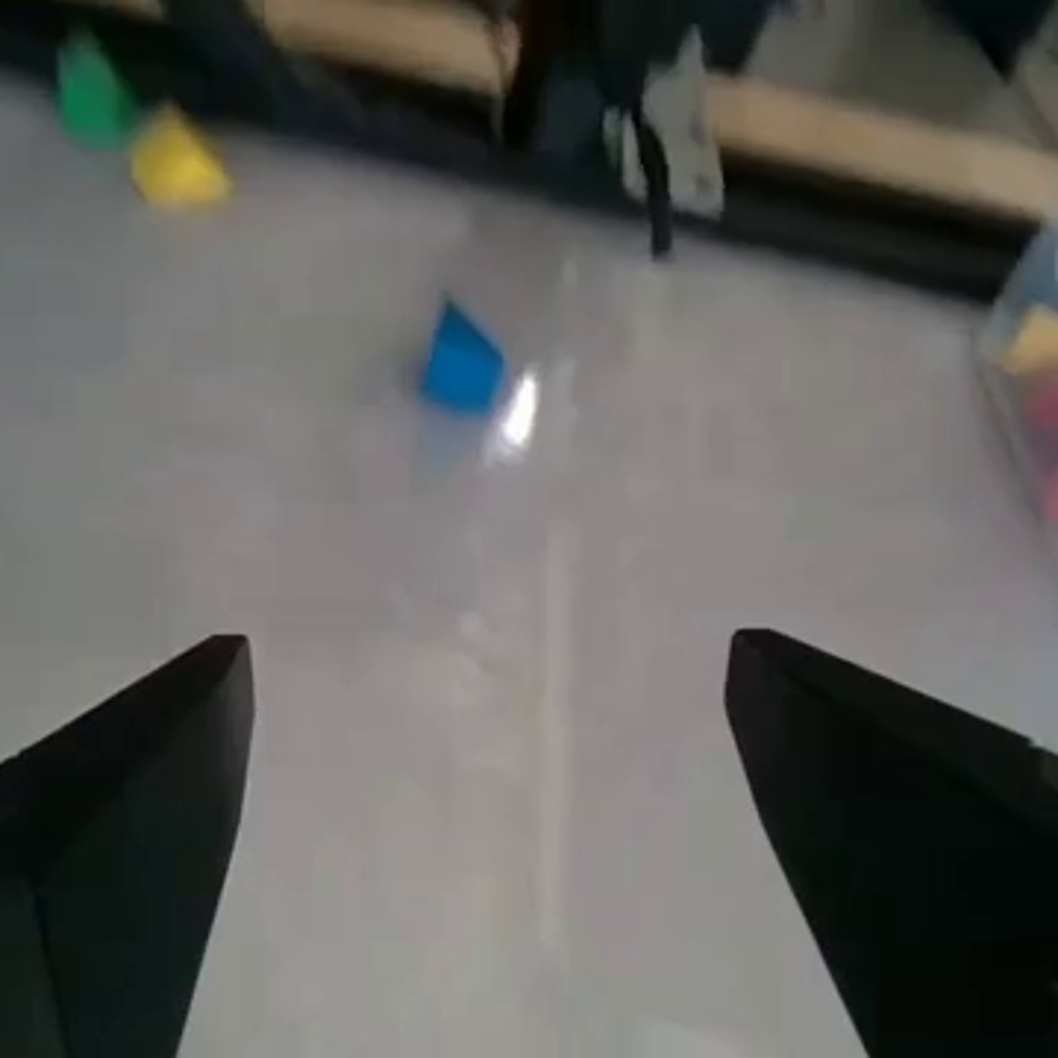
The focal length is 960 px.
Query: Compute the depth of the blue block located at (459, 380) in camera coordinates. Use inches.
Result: Somewhere near 14.3 inches.
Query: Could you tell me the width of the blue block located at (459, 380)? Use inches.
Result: About 1.2 inches, judging by the image.
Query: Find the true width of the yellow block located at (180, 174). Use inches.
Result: 1.4 inches, roughly.
